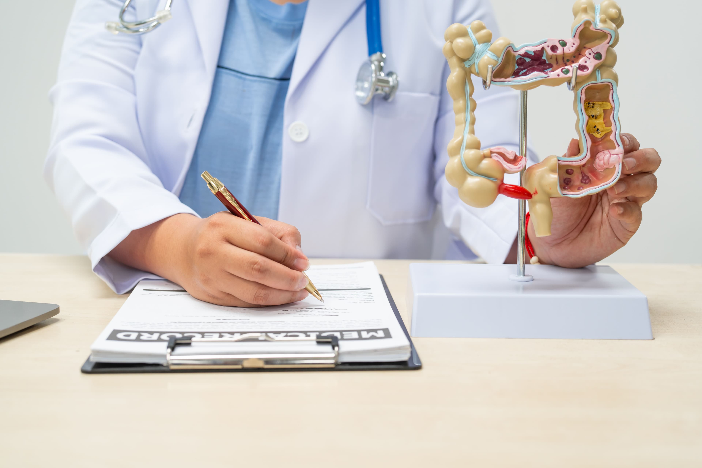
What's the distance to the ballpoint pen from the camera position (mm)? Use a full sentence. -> Along the camera's viewing axis, the ballpoint pen is 543 mm out.
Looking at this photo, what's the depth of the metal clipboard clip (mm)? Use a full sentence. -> The metal clipboard clip lies at roughly 429 mm from the camera.
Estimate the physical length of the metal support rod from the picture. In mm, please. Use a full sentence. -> The length of the metal support rod is about 143 mm.
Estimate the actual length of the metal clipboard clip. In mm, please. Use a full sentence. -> The estimate for the length of the metal clipboard clip is 109 mm.
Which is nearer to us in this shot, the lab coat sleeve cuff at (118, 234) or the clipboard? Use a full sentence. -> When the lab coat sleeve cuff at (118, 234) and the clipboard are compared by distance to the camera, the closer is the clipboard.
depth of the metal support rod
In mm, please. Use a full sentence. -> The camera is separated from the metal support rod by 526 mm.
